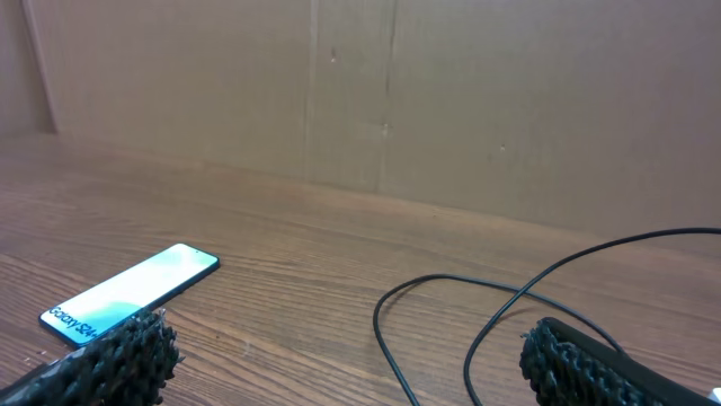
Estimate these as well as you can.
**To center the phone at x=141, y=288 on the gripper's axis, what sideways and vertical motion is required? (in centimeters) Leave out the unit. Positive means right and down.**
-23.1, 17.3

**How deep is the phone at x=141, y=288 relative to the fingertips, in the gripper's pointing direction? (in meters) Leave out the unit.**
0.239

